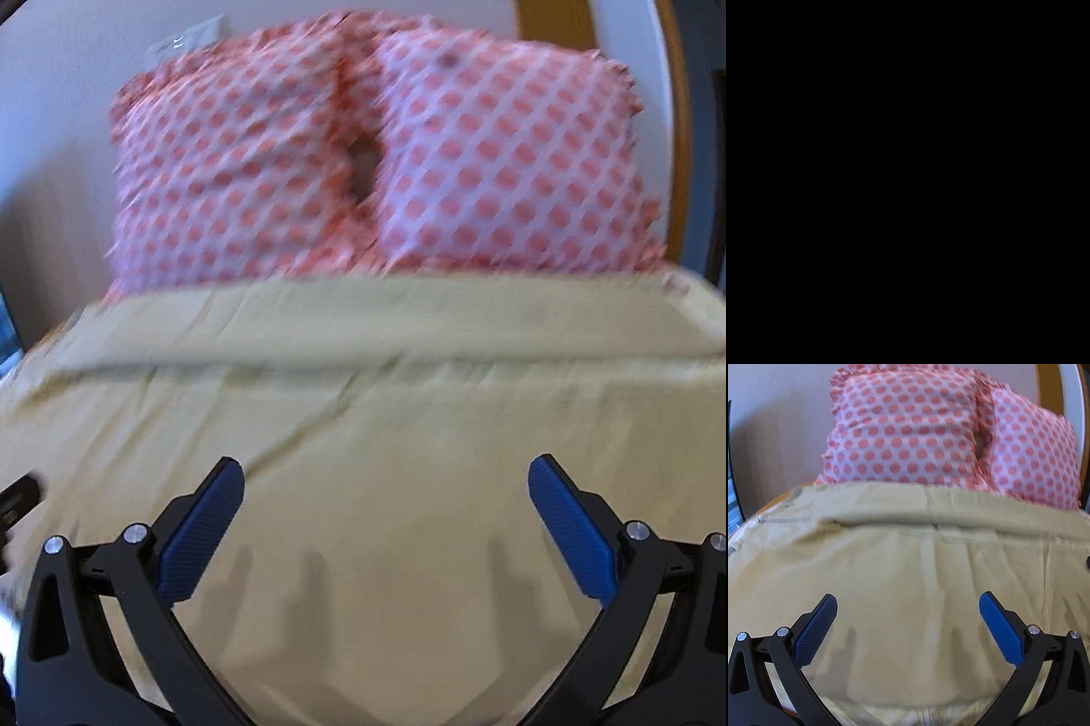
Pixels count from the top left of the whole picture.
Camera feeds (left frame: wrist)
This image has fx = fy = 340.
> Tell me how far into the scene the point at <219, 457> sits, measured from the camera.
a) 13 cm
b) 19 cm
b
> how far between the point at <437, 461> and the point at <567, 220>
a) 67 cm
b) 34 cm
b
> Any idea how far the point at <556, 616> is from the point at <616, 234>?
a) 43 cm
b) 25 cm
a
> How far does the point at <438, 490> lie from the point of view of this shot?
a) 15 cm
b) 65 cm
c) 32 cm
a
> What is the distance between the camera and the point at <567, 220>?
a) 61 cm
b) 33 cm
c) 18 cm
b
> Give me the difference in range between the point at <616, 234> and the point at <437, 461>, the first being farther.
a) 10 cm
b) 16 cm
b
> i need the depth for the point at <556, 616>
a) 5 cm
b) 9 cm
b
